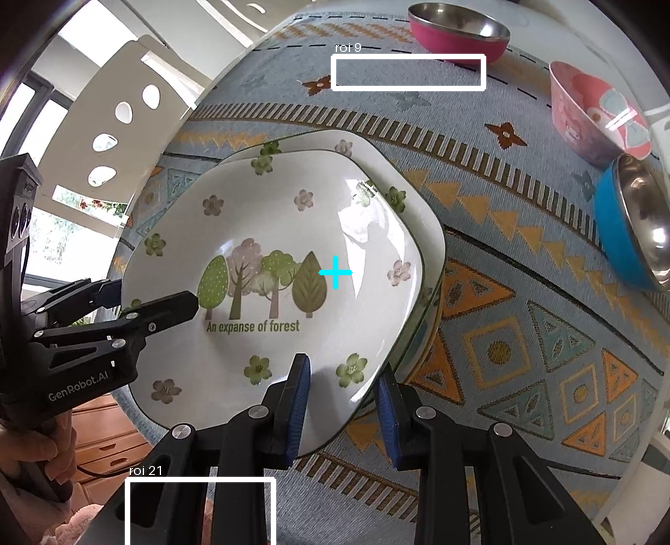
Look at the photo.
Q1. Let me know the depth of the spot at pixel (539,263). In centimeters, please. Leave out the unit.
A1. 14.1

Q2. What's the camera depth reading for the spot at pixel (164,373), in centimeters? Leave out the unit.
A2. 12.7

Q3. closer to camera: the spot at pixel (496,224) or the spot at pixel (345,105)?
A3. spot at pixel (496,224)

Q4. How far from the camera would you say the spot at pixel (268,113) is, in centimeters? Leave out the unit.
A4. 20.8

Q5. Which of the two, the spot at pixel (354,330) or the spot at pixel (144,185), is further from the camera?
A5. spot at pixel (144,185)

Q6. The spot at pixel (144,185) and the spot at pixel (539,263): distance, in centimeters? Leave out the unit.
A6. 41.4

